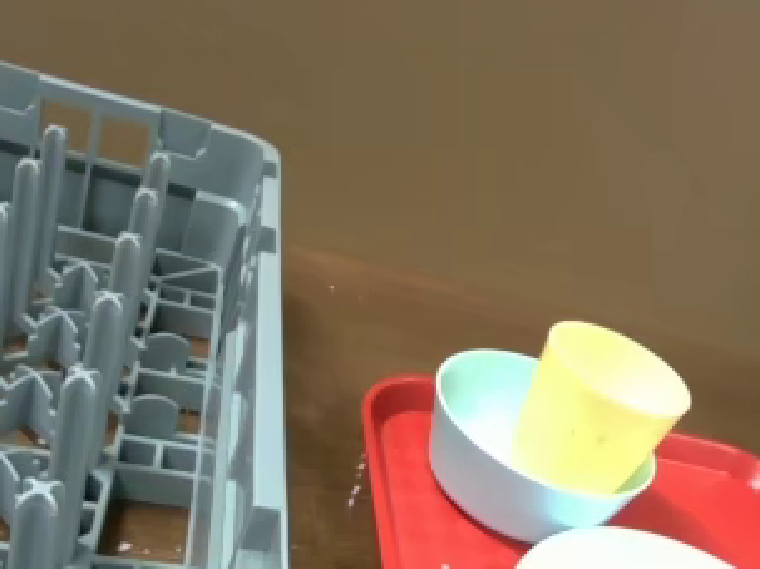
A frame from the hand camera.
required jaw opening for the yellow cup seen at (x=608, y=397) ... 2.5 inches.
